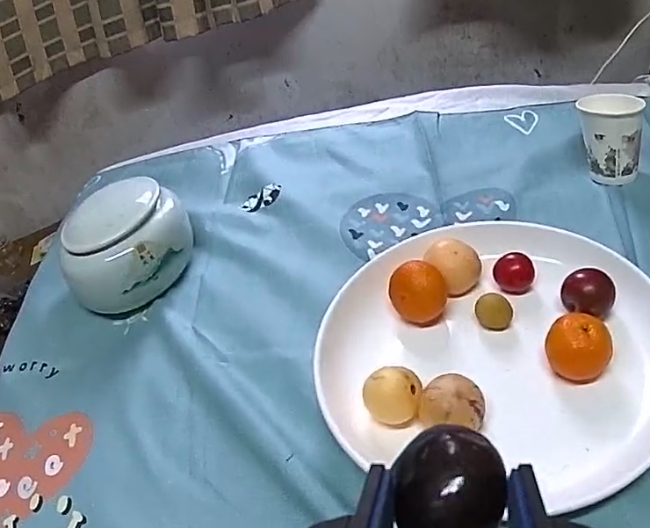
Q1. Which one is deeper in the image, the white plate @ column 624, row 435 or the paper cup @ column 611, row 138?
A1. paper cup

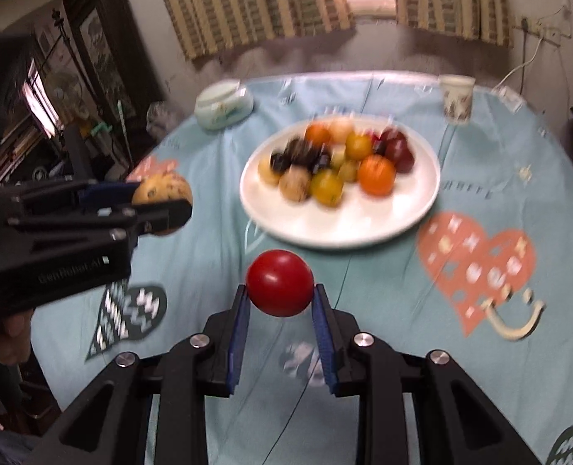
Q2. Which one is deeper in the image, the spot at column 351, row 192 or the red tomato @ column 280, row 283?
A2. spot at column 351, row 192

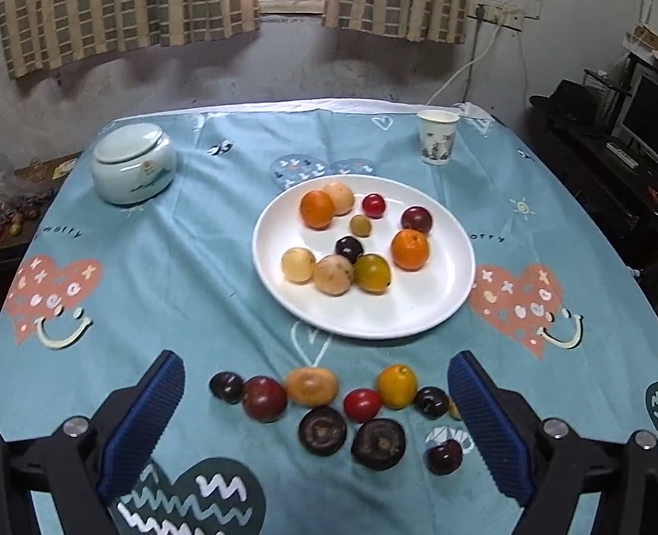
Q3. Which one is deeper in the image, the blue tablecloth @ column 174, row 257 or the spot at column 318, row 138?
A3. spot at column 318, row 138

